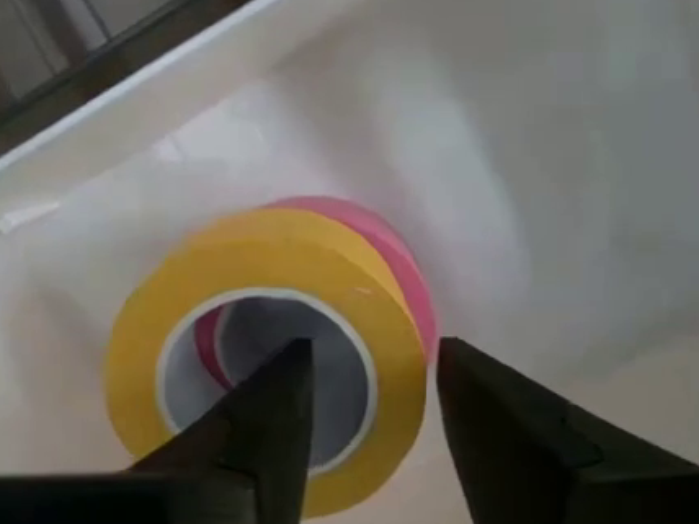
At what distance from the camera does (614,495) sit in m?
0.051

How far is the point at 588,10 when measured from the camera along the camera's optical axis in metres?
0.126

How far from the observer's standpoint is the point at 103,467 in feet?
0.552

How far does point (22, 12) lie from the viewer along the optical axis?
121 mm

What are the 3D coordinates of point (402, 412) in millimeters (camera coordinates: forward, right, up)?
(102, 10, -29)

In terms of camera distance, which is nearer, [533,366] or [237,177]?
[237,177]

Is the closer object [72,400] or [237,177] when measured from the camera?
[237,177]

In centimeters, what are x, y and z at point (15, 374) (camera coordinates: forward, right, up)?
(15.5, -10.1, -3.4)

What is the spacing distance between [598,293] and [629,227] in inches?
0.77

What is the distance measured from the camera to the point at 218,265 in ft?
0.294

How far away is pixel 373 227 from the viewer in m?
0.123

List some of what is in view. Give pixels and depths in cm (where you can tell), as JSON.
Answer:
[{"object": "white bin", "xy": [585, 170], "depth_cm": 13.8}, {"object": "yellow roll", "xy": [267, 348]}, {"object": "pink roll", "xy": [409, 275]}]

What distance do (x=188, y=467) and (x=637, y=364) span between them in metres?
0.141

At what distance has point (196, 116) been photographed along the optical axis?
12.7 centimetres

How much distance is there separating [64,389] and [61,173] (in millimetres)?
71

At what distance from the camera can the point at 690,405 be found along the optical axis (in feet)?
0.523

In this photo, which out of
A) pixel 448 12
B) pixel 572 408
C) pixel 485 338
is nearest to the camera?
pixel 572 408

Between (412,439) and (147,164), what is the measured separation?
3.56 inches
